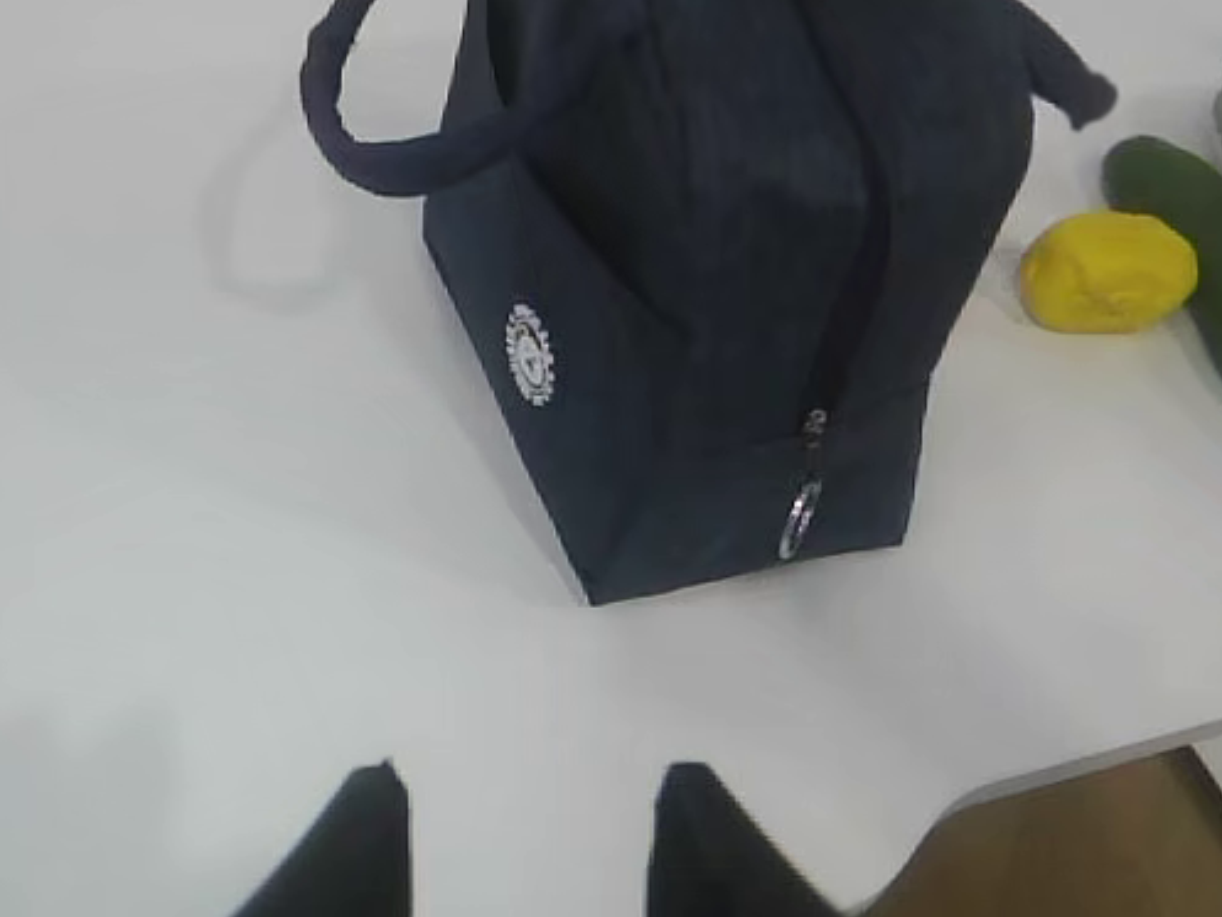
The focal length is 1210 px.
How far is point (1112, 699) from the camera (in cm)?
43.0
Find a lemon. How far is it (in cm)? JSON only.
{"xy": [1107, 271], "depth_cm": 50.6}
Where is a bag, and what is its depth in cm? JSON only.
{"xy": [719, 202], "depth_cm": 31.9}
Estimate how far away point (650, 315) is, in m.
0.35
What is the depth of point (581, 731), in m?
0.41
